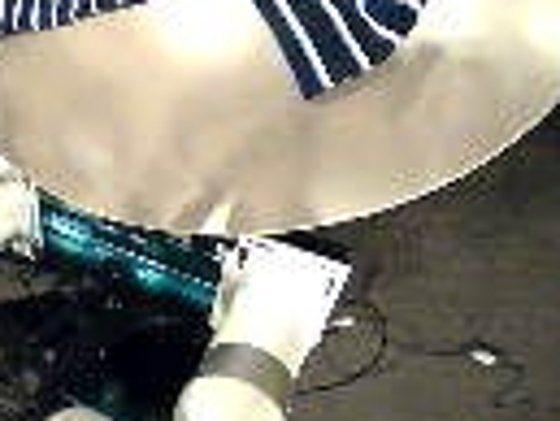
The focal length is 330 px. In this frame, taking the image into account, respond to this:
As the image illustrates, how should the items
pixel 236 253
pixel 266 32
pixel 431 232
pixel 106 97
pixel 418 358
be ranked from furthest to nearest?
pixel 418 358 → pixel 431 232 → pixel 236 253 → pixel 106 97 → pixel 266 32

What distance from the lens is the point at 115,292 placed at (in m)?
0.440

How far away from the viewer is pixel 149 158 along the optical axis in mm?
305

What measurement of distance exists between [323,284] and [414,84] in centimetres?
23.2

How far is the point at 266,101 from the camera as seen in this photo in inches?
10.58

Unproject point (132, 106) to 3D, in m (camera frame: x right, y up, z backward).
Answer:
(-0.137, 0.104, -0.288)

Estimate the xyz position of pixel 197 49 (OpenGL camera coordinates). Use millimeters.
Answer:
(-63, 139, -261)

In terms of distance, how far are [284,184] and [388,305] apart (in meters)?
1.031

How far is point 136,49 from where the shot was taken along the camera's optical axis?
26.7 cm

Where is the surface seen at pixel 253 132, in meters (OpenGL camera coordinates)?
(-0.020, 0.067, -0.279)

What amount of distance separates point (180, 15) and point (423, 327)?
1.259 meters

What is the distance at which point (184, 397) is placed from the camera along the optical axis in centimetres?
24.3

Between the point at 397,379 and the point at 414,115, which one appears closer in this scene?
the point at 414,115

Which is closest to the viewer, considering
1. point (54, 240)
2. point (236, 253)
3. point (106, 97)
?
point (106, 97)

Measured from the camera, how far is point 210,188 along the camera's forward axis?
0.306 m

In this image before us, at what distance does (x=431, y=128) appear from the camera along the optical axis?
254mm

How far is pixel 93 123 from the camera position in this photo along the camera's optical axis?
30.0cm

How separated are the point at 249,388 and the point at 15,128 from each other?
40.8 cm

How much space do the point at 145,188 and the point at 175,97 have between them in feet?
0.332

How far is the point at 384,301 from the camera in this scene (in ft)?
3.849

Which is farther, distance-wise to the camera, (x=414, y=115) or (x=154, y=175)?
(x=154, y=175)

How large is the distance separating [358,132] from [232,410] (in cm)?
23.7

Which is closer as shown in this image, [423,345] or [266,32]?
[266,32]
